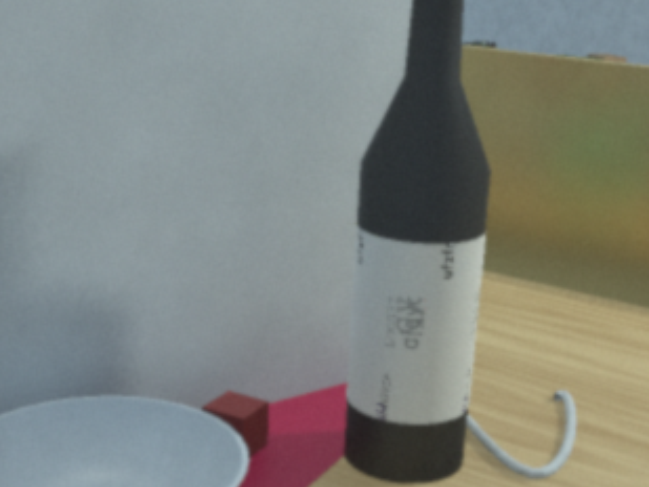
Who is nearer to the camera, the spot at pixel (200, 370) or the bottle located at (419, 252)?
The bottle located at (419, 252)

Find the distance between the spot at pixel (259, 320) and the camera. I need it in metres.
Approx. 0.724 meters

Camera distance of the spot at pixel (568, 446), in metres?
Approx. 0.689 meters

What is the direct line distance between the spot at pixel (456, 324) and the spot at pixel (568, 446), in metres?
Approx. 0.133 meters

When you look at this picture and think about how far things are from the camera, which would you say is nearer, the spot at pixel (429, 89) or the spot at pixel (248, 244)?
The spot at pixel (429, 89)

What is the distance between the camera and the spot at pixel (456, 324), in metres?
Approx. 0.623 meters

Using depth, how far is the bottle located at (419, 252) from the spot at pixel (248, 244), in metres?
Approx. 0.142 meters

